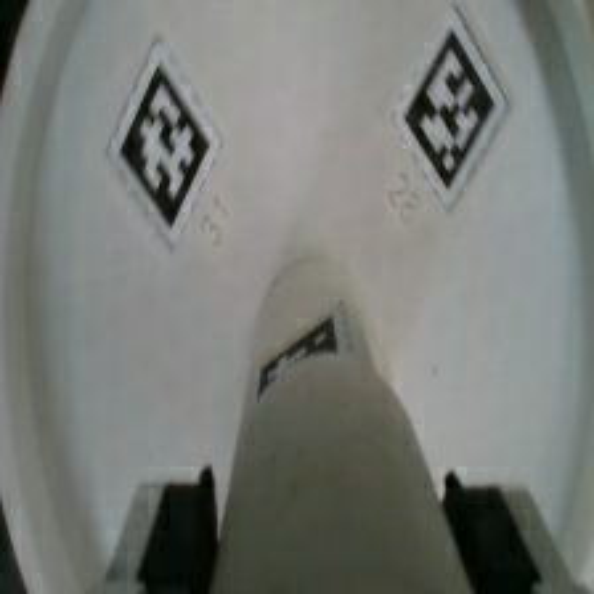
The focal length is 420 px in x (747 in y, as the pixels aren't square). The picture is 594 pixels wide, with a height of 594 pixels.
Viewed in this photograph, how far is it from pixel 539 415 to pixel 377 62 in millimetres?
87

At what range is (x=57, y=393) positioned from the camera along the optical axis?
0.467 ft

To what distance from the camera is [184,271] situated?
138 millimetres

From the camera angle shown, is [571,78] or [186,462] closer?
[571,78]

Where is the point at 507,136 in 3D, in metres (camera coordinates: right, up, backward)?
(0.064, 0.027, -0.131)

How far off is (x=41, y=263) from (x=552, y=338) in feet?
0.55

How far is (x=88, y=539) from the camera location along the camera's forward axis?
0.490 ft

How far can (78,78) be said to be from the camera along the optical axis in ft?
0.43

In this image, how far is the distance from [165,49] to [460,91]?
0.297ft

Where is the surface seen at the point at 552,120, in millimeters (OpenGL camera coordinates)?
(78, 30, -130)

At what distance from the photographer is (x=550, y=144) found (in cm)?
13.1

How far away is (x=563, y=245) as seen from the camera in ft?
0.45

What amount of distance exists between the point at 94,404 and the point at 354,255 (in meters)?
0.09

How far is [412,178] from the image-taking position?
0.437 feet

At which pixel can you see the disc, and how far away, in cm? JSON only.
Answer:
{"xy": [306, 133], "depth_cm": 13.1}

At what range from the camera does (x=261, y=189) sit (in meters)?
0.13

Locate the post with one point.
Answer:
(319,399)

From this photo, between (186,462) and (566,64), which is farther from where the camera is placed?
(186,462)
